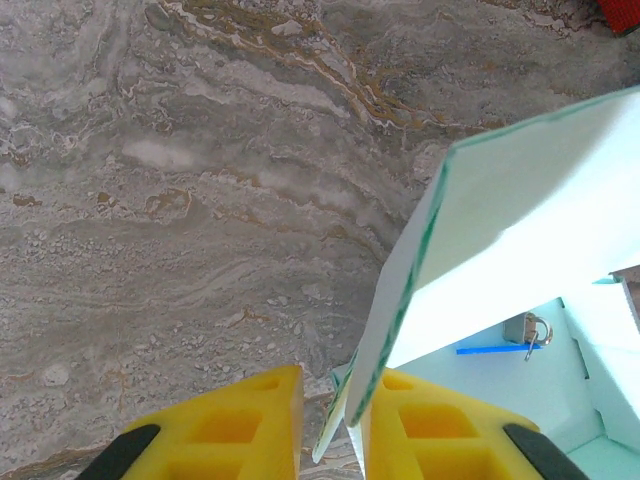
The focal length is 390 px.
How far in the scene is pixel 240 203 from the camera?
20.2 cm

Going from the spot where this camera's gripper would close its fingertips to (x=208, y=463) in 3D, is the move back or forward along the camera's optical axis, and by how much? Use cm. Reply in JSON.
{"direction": "back", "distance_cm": 3.5}

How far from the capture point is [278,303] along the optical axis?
203mm

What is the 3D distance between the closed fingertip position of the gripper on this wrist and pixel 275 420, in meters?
0.03

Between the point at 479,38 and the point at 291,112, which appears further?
the point at 479,38

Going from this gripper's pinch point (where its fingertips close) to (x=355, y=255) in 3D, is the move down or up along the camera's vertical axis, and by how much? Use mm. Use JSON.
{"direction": "up", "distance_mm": 27}

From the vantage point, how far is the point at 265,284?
0.20 m

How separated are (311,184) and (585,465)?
0.744 ft

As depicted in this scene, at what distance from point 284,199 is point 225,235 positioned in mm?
36

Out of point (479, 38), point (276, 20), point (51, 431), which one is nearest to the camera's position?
point (51, 431)

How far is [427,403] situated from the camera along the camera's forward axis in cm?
7.0

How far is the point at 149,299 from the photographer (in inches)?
7.50

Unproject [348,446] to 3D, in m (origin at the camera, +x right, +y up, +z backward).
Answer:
(0.012, -0.109, -0.206)

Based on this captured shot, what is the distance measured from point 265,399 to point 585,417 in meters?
0.25

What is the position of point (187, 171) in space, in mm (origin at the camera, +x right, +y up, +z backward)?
(-69, 35, -198)

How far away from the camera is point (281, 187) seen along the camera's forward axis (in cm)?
20.7

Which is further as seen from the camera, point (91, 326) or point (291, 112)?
point (291, 112)

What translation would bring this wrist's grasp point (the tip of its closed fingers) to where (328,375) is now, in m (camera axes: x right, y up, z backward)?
(0.001, -0.036, -0.113)

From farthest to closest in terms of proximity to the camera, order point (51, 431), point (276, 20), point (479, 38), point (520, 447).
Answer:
1. point (479, 38)
2. point (276, 20)
3. point (51, 431)
4. point (520, 447)

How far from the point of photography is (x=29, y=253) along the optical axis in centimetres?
18.1

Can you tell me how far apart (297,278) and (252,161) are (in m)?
0.07

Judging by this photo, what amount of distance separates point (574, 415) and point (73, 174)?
0.31m

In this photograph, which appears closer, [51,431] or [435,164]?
[51,431]

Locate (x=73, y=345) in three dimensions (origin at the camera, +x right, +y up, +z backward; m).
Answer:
(-0.118, -0.049, -0.182)

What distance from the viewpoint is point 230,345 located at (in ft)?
0.65

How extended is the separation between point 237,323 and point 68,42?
161 millimetres

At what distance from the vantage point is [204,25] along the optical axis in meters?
0.20
